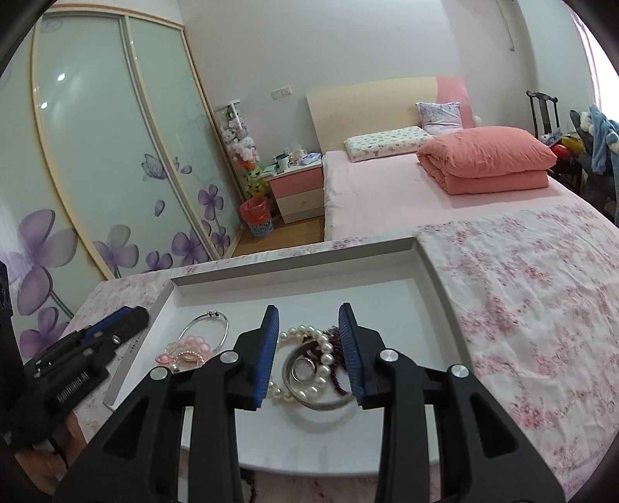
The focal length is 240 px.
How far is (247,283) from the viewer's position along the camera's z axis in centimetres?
28.1

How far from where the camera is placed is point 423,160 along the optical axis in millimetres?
1206

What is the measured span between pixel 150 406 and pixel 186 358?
0.194 metres

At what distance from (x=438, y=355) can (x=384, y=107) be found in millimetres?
2061

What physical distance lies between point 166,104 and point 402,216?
1703 millimetres

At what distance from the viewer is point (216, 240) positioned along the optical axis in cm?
175.1

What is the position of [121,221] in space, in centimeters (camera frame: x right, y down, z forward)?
(-94.6, -15.0, 92.2)

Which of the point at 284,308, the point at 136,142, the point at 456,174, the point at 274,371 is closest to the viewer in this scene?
the point at 274,371

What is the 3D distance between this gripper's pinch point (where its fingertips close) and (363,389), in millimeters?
67

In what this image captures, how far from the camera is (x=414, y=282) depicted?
22.3 centimetres

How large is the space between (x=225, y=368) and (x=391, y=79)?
7.209 feet

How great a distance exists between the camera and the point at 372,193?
3.698 ft

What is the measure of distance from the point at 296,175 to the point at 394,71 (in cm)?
129.1

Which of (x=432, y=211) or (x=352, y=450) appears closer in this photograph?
(x=352, y=450)

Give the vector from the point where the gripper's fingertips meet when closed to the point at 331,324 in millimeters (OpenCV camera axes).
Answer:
(19, 31, 84)

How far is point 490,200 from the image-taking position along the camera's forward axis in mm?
806

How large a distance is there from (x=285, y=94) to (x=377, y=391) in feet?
7.203

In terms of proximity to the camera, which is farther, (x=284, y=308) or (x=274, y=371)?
(x=284, y=308)

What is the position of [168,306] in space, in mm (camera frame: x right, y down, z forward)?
(-193, 76, 281)

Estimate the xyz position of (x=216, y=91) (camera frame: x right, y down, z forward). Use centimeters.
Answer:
(-85.2, -146.8, 171.5)

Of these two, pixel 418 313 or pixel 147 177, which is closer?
pixel 418 313

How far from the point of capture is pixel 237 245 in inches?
79.49

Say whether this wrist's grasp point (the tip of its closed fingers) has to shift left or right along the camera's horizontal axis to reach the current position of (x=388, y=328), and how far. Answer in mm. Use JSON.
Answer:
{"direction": "right", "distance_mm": 68}

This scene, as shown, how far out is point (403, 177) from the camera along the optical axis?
3.894 ft

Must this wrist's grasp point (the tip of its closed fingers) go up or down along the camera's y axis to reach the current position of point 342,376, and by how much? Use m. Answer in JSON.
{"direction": "down", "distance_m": 0.060}

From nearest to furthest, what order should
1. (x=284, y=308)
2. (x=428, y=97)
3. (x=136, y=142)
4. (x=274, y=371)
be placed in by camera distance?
1. (x=274, y=371)
2. (x=284, y=308)
3. (x=136, y=142)
4. (x=428, y=97)

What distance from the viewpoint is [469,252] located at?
234 mm
